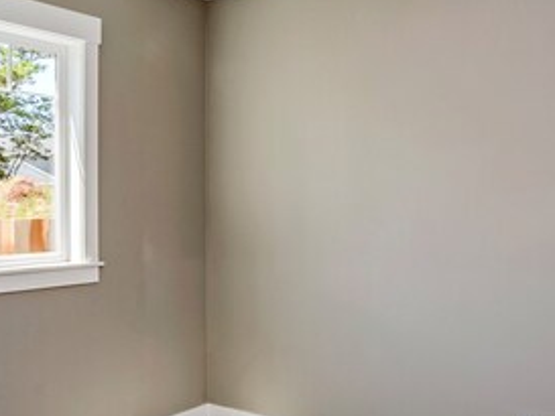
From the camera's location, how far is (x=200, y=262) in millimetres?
4116

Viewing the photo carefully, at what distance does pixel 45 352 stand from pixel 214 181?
1.41 m

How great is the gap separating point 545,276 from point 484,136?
2.33 ft

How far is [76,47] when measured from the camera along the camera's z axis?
11.4ft

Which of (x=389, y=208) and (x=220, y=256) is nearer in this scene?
(x=389, y=208)

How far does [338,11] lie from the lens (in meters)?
3.51

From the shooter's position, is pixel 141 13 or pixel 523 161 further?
pixel 141 13

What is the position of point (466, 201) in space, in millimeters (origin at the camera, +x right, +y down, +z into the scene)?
(921, -29, 3048)

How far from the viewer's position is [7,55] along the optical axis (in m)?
3.26

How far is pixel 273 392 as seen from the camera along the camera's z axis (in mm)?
3810

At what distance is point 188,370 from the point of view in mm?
4031

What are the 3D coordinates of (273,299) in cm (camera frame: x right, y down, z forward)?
(-1, 54, 382)

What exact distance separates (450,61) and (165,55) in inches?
67.2

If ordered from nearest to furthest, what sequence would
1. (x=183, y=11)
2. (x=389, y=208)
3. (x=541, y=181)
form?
(x=541, y=181)
(x=389, y=208)
(x=183, y=11)

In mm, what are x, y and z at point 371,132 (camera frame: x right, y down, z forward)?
(504, -399, 3391)

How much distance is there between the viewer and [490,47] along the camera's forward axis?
9.71 feet

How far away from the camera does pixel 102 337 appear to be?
3557mm

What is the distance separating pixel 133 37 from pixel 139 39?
4cm

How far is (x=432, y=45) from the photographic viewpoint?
3.15 metres

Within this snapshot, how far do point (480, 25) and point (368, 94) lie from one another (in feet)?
2.22

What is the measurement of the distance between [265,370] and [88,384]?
99 centimetres

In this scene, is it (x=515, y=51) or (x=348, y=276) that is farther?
(x=348, y=276)

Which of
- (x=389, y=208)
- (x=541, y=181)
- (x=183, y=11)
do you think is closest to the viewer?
(x=541, y=181)
